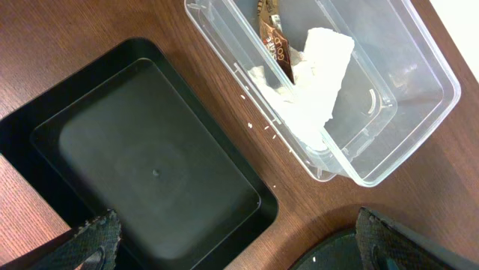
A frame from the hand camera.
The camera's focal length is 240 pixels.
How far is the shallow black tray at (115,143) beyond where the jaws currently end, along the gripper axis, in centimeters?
19.2
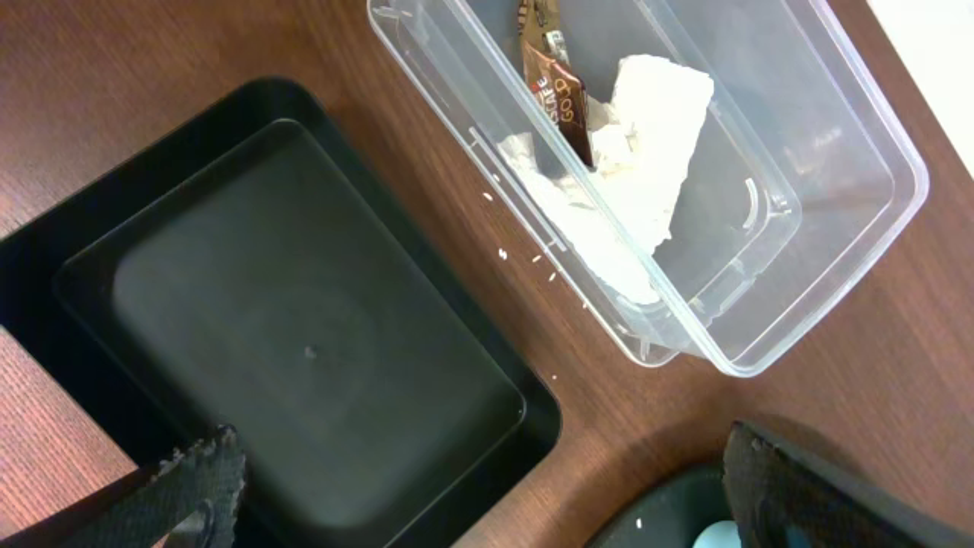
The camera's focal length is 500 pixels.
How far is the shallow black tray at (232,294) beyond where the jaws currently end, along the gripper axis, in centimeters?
19.0
